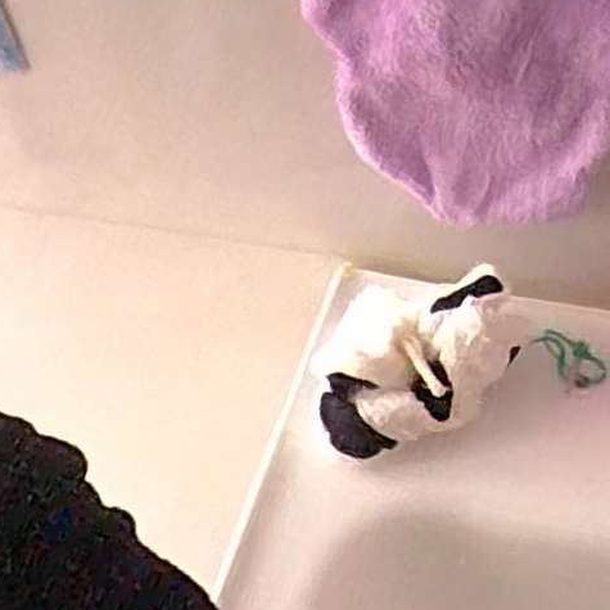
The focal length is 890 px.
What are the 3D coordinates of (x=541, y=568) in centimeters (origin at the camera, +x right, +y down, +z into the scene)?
(11.8, 13.1, 44.7)

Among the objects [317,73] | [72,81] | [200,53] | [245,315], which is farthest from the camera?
[245,315]

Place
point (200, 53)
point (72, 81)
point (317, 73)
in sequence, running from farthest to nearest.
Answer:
point (72, 81) → point (200, 53) → point (317, 73)

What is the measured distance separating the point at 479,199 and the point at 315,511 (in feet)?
0.602

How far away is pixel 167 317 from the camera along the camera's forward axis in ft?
2.111

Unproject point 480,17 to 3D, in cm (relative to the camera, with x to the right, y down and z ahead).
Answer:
(7.5, -12.3, 37.2)

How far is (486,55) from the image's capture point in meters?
0.387

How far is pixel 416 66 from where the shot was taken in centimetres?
40.4

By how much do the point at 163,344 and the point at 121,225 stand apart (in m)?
0.097

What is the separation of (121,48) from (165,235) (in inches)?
5.17

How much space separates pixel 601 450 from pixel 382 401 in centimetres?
11.7

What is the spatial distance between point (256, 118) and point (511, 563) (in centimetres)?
27.5

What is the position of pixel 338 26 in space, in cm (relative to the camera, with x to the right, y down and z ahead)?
(1.6, -13.1, 41.1)

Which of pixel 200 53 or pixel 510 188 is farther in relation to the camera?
pixel 200 53

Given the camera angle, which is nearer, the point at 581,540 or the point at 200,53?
the point at 581,540

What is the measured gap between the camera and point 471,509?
1.500ft

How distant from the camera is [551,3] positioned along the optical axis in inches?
14.25

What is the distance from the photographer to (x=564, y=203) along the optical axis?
441 millimetres

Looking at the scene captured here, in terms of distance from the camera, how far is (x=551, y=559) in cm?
44.6

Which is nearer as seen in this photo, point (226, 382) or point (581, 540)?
point (581, 540)

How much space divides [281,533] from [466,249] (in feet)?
0.608

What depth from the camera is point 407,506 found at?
1.515 ft

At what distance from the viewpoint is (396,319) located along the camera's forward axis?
0.476 metres
